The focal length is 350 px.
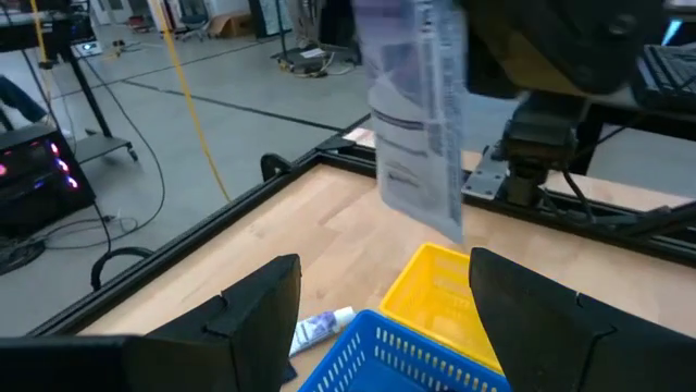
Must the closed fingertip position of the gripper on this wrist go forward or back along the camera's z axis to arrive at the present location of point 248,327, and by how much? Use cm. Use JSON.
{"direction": "back", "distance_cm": 4.3}

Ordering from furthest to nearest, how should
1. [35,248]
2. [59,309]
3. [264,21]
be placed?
[264,21] → [35,248] → [59,309]

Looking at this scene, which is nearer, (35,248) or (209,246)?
(209,246)

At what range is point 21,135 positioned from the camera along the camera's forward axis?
6.577ft

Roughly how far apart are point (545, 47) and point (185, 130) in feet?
11.63

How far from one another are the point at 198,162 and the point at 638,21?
2852mm

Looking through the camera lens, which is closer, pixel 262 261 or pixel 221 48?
pixel 262 261

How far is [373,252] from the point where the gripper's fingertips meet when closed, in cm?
37.4

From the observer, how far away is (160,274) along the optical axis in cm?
45.9

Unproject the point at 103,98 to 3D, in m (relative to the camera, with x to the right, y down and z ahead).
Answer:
(-2.796, -1.141, 3.945)

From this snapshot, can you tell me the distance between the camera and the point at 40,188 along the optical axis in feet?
6.71

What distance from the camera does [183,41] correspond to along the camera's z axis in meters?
6.35

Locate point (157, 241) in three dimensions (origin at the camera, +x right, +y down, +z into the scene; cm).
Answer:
(-104.0, 22.4, 187.9)

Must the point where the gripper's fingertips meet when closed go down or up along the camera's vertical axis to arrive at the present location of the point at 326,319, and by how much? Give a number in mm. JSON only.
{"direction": "down", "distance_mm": 106}

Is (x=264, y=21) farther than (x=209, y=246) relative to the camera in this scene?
Yes

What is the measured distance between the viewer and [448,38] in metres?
0.08

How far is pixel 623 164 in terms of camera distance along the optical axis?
2.08m

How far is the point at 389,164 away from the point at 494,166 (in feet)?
1.82

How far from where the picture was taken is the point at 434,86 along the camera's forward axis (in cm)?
8.2

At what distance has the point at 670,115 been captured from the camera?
68.4 cm

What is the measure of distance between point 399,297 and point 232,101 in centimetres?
387.3

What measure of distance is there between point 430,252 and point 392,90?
1.101ft

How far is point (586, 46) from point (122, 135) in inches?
145.52

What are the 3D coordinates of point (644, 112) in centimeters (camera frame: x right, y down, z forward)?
(59.7, -17.6, 70.8)

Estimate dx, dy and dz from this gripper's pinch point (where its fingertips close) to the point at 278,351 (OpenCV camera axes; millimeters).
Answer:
(-27, 17, -25)

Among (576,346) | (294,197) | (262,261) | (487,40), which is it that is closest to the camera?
(576,346)

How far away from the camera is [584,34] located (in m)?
0.10
